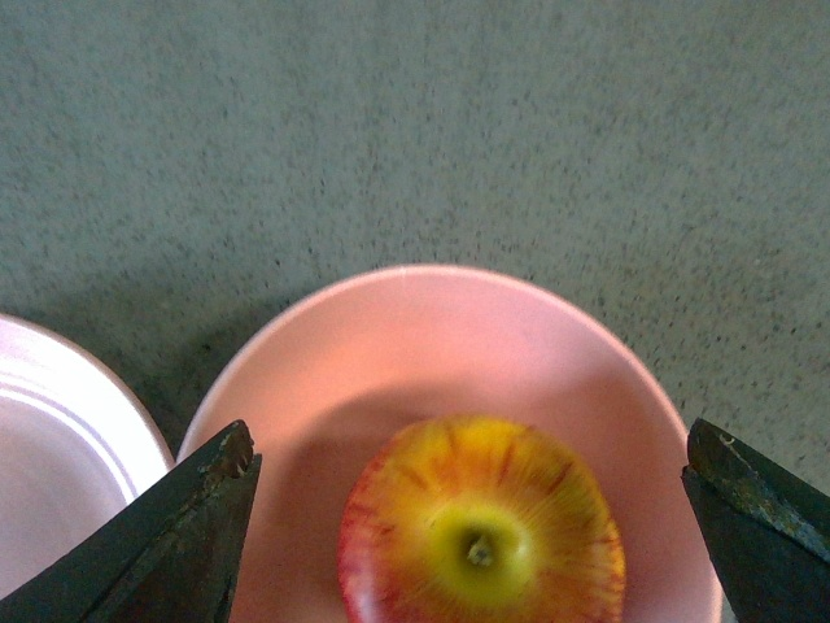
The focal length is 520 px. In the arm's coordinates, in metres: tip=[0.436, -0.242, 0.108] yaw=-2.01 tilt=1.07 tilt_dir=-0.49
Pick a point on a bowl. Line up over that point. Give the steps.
Bowl: pixel (428, 326)
Where the gripper would land: (442, 458)
Error right in the image ≈ 0.000 m
Error up in the image ≈ 0.047 m
Image right, in the arm's axes = (cos(yaw), sin(yaw)) = (cos(-2.01), sin(-2.01)) = (-0.425, -0.905)
Image up, in the arm's axes = (-sin(yaw), cos(yaw)) = (0.905, -0.425)
Move = error right · image right + error up · image up = 0.000 · (-0.425, -0.905) + 0.047 · (0.905, -0.425) = (0.043, -0.020) m
Goal = tip + move = (0.436, -0.242) + (0.043, -0.020) = (0.479, -0.262) m
Length of the move = √(0.043² + (-0.020)²) = 0.047 m
Lined up before the move (within 0.02 m)? 0.047 ≥ 0.02, so no
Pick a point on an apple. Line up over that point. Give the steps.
Apple: pixel (483, 537)
Where the gripper would land: (442, 458)
Error right in the image ≈ 0.009 m
Error up in the image ≈ -0.017 m
Image right, in the arm's axes = (cos(yaw), sin(yaw)) = (cos(-2.01), sin(-2.01)) = (-0.425, -0.905)
Image up, in the arm's axes = (-sin(yaw), cos(yaw)) = (0.905, -0.425)
Move = error right · image right + error up · image up = 0.009 · (-0.425, -0.905) + (-0.017) · (0.905, -0.425) = (-0.019, -0.001) m
Goal = tip + move = (0.436, -0.242) + (-0.019, -0.001) = (0.417, -0.243) m
Length of the move = √((-0.019)² + (-0.001)²) = 0.019 m
Lined up before the move (within 0.02 m)? 0.019 < 0.02, so yes
